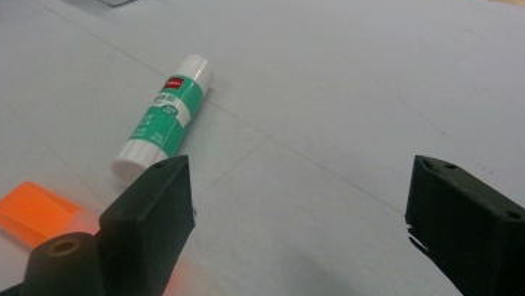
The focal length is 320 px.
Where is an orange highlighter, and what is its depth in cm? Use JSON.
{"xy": [31, 214], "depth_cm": 14.4}
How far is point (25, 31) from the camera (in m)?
0.293
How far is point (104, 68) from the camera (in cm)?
25.0
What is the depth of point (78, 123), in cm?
20.7
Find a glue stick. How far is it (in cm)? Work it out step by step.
Position in the image: (165, 116)
Edge pixels: (148, 109), (185, 133)
Span in the image = sqrt((185 - 148)^2 + (133 - 109)^2) = 44 px
Physical span: about 2.3 cm
Depth = focal length * physical span / span in the image = 320 * 2.3 / 44 = 16.7 cm
